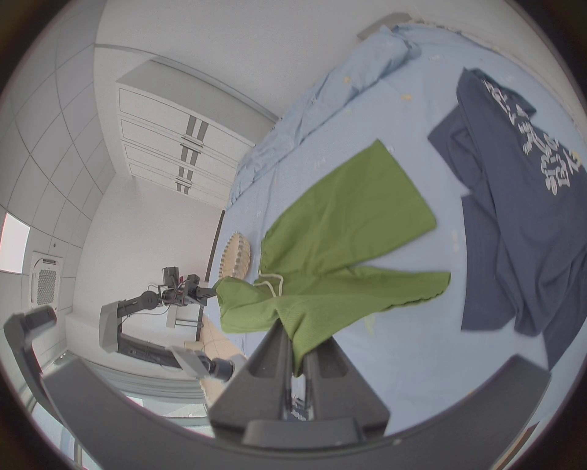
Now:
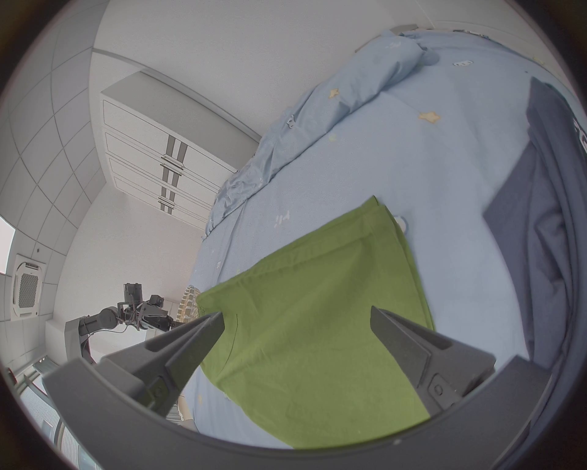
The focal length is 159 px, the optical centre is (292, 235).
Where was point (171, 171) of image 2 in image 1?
[190, 150]
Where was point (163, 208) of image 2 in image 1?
[180, 189]
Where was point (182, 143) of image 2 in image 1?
[202, 122]
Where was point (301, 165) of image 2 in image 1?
[327, 130]
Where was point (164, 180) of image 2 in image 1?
[183, 159]
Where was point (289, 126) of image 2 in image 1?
[313, 103]
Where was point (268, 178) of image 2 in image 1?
[298, 141]
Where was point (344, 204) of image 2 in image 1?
[361, 145]
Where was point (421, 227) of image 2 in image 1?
[400, 147]
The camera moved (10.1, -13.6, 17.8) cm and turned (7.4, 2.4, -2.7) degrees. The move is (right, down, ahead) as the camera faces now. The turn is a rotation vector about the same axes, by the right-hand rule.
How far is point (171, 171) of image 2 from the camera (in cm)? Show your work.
Same point in image 1: (190, 150)
Lens distortion: too large to triangulate
Depth by eye ≈ 126.7 cm
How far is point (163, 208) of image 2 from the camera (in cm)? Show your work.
Same point in image 1: (180, 189)
Lens distortion: too large to triangulate
Depth by eye ≈ 191.8 cm
